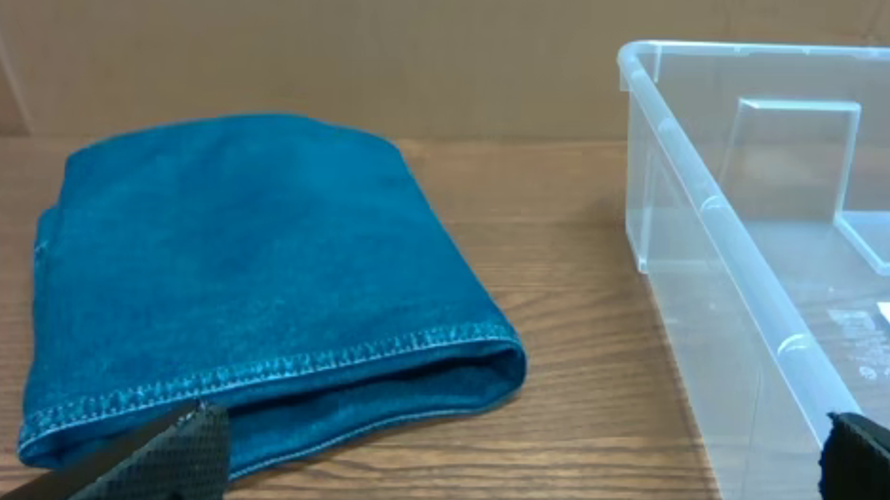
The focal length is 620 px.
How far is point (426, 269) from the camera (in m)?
0.34
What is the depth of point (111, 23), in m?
0.55
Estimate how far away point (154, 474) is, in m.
0.08
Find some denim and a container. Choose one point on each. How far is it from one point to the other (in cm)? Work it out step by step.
Denim: at (257, 284), depth ~ 31.0 cm
Container: at (860, 179), depth ~ 48.2 cm
Offset in the image plane ~ 40.3 cm
Depth offset = 48.2 - 31.0 = 17.2 cm
Distance = sqrt(offset in the image plane**2 + depth offset**2) = sqrt(40.3**2 + 17.2**2) = 43.8 cm
